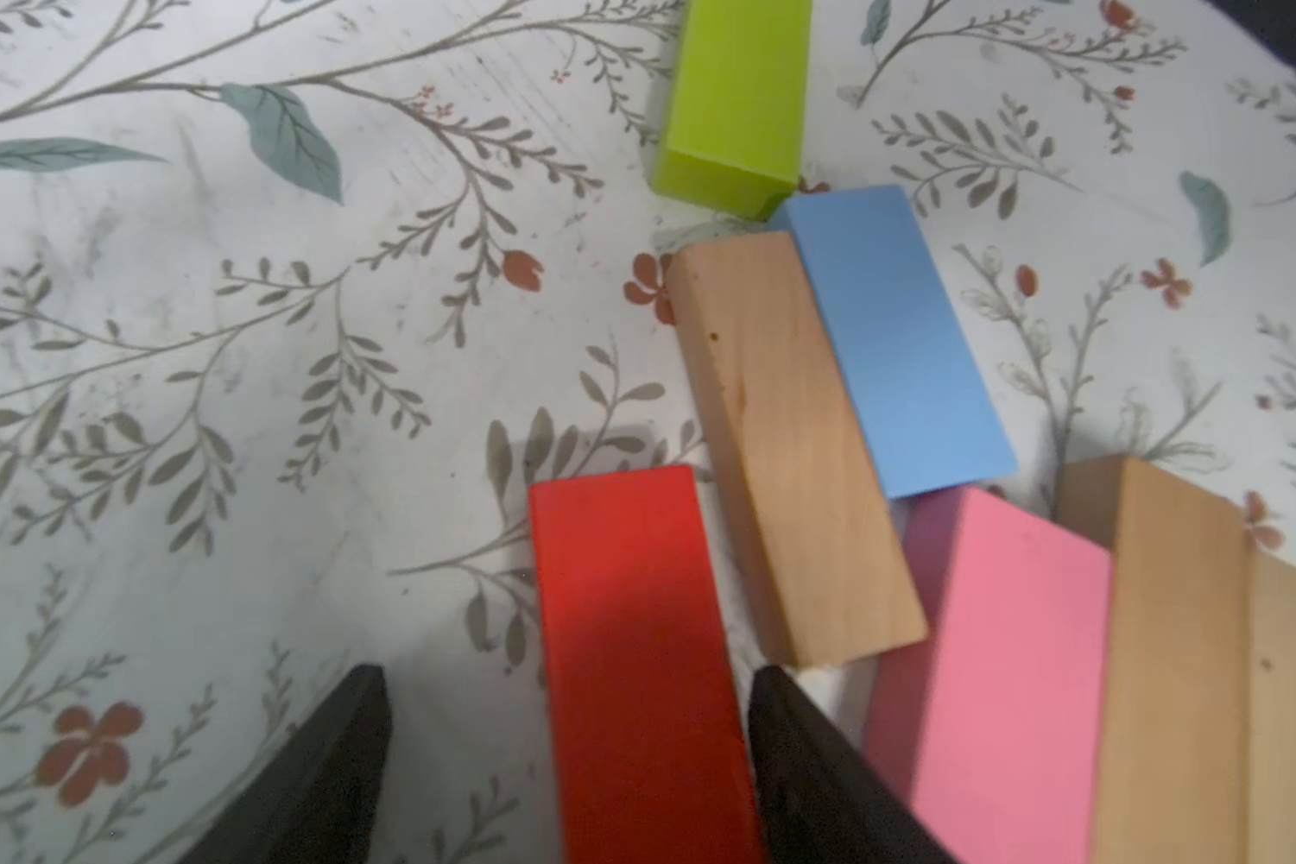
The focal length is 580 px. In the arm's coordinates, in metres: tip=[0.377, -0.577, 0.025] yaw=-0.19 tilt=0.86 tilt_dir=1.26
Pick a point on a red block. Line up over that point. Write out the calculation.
Red block: at (632, 612)
Going straight down, the gripper lands at: (564, 691)
Offset right in the picture: about 0.010 m
Offset up in the picture: about 0.011 m
Picture right, in the arm's axes = (cos(yaw), sin(yaw)) = (cos(-0.19), sin(-0.19)) = (0.982, -0.189)
Picture up, in the arm's axes = (-sin(yaw), cos(yaw)) = (0.189, 0.982)
Move = offset right * picture right + offset up * picture up = 0.010 * (0.982, -0.189) + 0.011 * (0.189, 0.982) = (0.012, 0.009) m
Target = tip + move = (0.377, -0.577) + (0.012, 0.009) = (0.389, -0.568) m
Distance to move = sqrt(0.012^2 + 0.009^2) = 0.015 m
Lined up before the move (within 0.02 m)? 0.015 < 0.02, so yes
